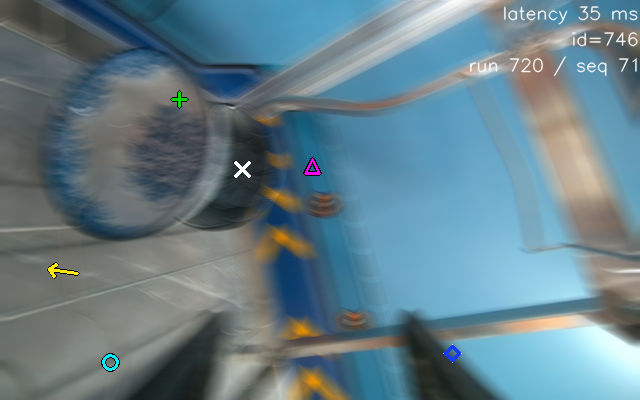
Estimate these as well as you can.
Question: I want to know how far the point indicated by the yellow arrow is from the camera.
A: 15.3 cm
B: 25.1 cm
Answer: A

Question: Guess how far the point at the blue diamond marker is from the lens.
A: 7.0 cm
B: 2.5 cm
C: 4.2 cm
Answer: A

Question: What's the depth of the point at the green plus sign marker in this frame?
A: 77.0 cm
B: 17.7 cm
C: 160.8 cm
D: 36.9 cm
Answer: B

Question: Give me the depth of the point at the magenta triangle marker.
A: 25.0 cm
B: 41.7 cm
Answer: B

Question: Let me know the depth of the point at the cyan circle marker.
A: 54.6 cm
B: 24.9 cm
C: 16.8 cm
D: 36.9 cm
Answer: C

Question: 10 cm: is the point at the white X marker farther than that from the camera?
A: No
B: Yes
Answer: B

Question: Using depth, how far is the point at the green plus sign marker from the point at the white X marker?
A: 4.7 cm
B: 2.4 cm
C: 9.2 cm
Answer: C

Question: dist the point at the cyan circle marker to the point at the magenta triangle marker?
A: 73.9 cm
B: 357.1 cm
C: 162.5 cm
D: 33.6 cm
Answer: D

